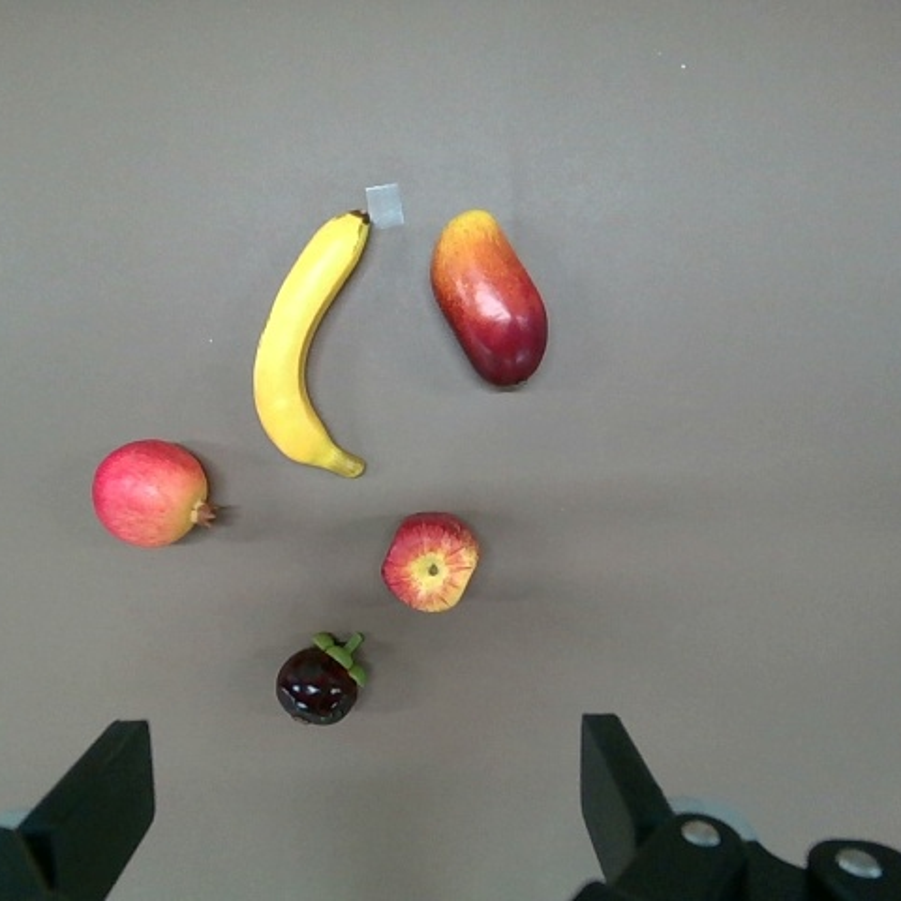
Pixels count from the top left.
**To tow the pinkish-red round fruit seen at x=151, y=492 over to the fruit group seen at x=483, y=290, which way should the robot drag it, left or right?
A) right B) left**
A

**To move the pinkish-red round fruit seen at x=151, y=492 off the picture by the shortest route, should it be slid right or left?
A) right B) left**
B

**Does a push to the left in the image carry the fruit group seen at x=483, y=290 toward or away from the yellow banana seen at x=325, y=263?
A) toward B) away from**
A

